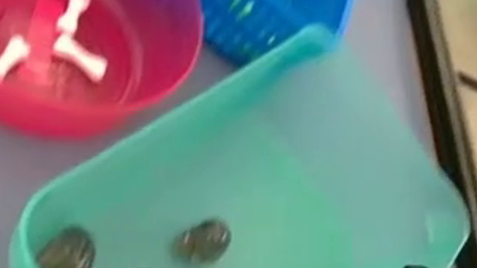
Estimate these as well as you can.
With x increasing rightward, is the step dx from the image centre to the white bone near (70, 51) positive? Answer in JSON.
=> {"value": "no"}
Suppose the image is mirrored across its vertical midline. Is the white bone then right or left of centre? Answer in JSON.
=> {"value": "right"}
